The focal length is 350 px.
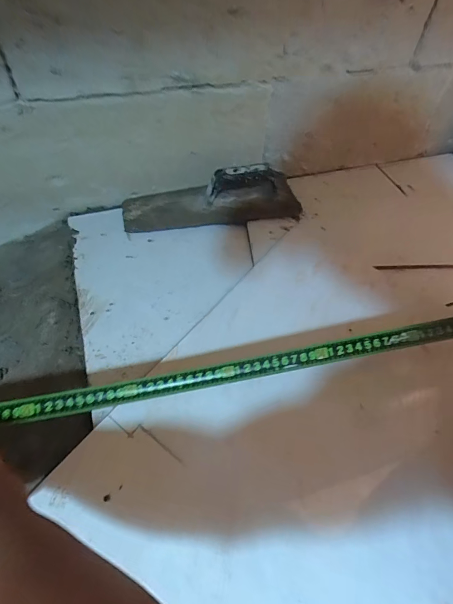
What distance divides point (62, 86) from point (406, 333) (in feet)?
1.72

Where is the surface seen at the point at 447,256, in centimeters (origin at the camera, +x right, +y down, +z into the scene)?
(35.4, -7.3, 56.7)

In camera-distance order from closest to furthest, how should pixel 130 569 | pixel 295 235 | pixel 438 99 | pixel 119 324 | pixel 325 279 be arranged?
pixel 130 569, pixel 119 324, pixel 325 279, pixel 295 235, pixel 438 99

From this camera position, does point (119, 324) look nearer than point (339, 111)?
Yes

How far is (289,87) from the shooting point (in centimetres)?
55.0

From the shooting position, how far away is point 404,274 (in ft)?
1.72

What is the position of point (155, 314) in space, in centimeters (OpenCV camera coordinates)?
(-9.7, 1.7, 48.6)

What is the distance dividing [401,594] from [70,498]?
30.9 centimetres

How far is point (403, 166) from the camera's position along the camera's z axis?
74.2cm

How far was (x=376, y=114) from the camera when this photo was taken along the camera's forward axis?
650mm

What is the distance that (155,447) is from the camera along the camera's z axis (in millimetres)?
367

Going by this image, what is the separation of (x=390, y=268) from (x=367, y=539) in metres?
0.36

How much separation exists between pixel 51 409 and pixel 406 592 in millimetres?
364

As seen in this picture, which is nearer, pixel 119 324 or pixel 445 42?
pixel 119 324

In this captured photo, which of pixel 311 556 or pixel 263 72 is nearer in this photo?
pixel 311 556

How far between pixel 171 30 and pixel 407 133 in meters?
0.48

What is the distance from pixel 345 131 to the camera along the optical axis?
65.7cm

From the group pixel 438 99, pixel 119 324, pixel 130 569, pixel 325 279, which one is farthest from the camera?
pixel 438 99

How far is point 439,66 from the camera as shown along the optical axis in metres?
0.59

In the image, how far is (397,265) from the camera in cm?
53.5

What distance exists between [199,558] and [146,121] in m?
0.57

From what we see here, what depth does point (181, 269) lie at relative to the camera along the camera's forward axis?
541mm

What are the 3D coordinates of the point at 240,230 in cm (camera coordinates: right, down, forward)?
(2.4, -12.0, 59.6)
